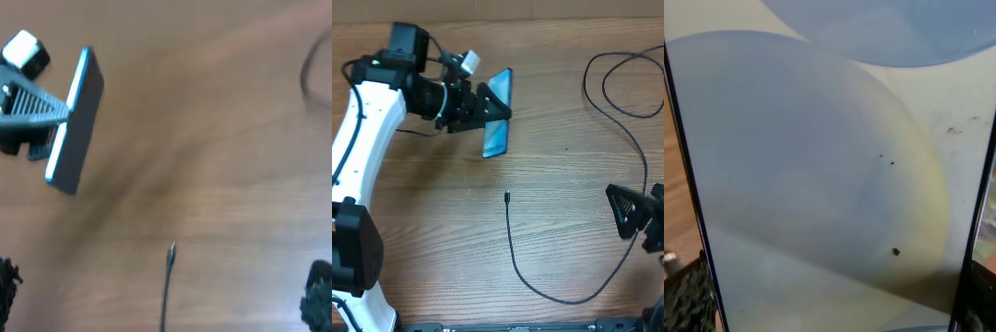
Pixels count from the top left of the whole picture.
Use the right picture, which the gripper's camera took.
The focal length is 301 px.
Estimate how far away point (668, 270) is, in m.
0.258
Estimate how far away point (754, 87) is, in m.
0.066
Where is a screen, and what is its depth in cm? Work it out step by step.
Location: (840, 166)
Edge pixels: (684, 165), (993, 165)
Span in the image = 993 - 684 = 309 px
True span: about 7.6 cm
Depth = focal length * true span / span in the image = 301 * 7.6 / 309 = 7.4 cm
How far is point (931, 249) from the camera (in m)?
0.082
